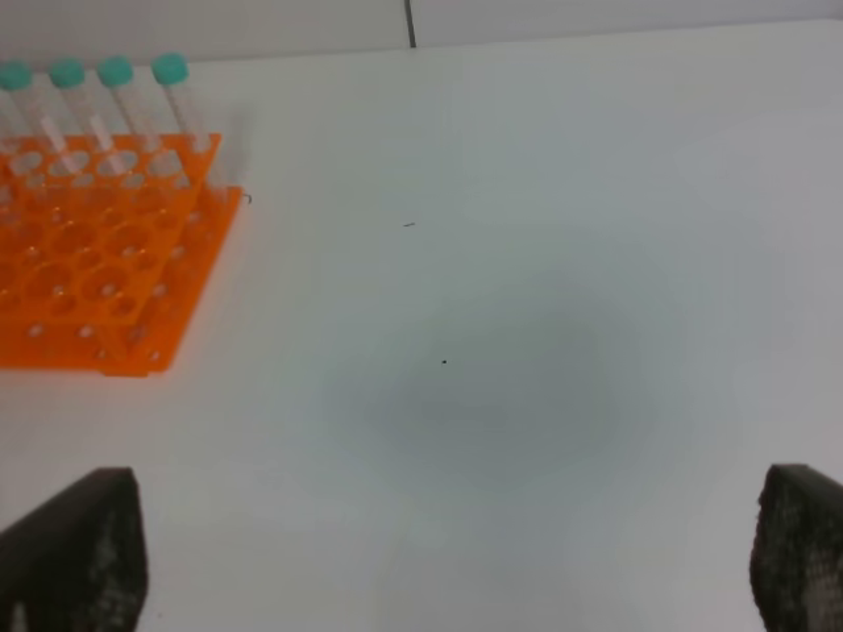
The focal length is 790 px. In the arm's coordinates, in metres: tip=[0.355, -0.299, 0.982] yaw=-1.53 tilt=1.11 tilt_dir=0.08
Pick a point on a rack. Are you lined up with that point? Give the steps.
Rack: pixel (106, 263)
Spot straight below the gripper: below the picture
Gap right in the picture ~ -0.207 m
Gap up in the picture ~ 0.284 m
Picture right, in the arm's axes = (cos(yaw), sin(yaw)) = (cos(-1.53), sin(-1.53)) = (0.041, -0.999)
Picture up, in the arm's axes = (-sin(yaw), cos(yaw)) = (0.999, 0.041)
Move = gap right * picture right + gap up * picture up = -0.207 * (0.041, -0.999) + 0.284 * (0.999, 0.041) = (0.275, 0.218) m
Goal = tip + move = (0.355, -0.299) + (0.275, 0.218) = (0.630, -0.081) m
Distance to move = sqrt(0.275**2 + 0.218**2) = 0.351 m
Lined up (within 0.02 m)? 0.351 >= 0.02, so no
